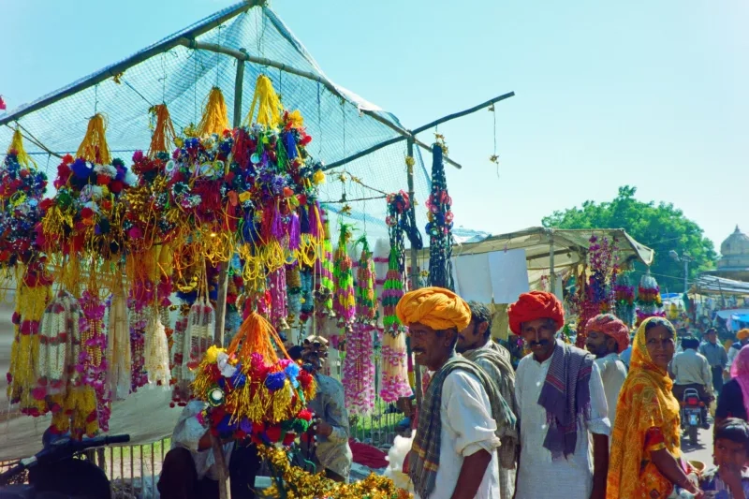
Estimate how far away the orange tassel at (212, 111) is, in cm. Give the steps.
Edges: (214, 86), (213, 133)
Physical size ≈ 27.5 cm
Apparent size = √((214 - 213)² + (133 - 86)²) = 47 px
Focal length ≈ 640 px
Depth = focal length · physical size / apparent size = 640 · 27.5 / 47 = 374.5 cm
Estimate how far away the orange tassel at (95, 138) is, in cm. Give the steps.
Edges: (98, 113), (98, 164)
Physical size ≈ 31.4 cm
Apparent size = 164 - 113 = 51 px
Depth = focal length · physical size / apparent size = 640 · 31.4 / 51 = 394.0 cm
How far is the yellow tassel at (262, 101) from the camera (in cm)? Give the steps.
Edges: (262, 73), (249, 124)
Physical size ≈ 29.6 cm
Apparent size = √((262 - 249)² + (124 - 73)²) = 53 px
Depth = focal length · physical size / apparent size = 640 · 29.6 / 53 = 357.4 cm
